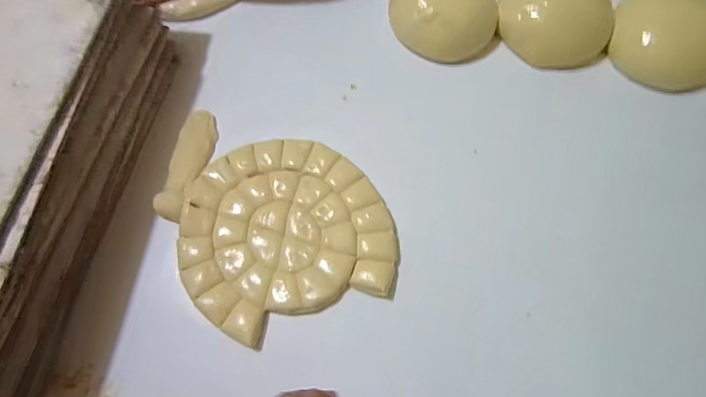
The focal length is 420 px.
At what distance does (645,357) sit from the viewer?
614 millimetres

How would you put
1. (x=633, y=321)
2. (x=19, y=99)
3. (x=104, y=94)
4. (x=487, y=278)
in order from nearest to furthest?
(x=19, y=99)
(x=104, y=94)
(x=633, y=321)
(x=487, y=278)

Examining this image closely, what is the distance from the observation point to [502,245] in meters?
0.759

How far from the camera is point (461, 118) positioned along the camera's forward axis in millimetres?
765

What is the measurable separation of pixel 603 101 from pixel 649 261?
25.6 cm

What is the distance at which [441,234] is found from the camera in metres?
0.791

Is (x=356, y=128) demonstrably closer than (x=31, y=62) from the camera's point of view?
No

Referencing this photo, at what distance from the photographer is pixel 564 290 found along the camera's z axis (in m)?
0.702

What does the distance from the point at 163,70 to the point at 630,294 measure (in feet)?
2.666

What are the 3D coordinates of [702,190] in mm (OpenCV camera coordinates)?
(477, -11, 579)

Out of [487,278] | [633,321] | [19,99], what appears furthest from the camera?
[487,278]

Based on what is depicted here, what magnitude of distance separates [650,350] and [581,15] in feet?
1.695

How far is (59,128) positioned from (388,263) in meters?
0.434

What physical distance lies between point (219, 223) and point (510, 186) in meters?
0.496

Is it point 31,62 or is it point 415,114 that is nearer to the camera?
point 31,62

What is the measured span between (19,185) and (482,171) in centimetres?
67.6

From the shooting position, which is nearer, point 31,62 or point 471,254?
point 31,62

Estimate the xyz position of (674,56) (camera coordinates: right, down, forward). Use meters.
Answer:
(0.473, -0.208, 0.624)

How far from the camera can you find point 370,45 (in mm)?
729

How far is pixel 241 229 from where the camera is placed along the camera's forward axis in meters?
0.595

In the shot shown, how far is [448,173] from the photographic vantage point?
78.7 cm

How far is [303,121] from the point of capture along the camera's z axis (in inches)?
29.37

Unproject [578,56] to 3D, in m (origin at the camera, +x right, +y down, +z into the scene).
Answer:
(0.365, -0.229, 0.687)
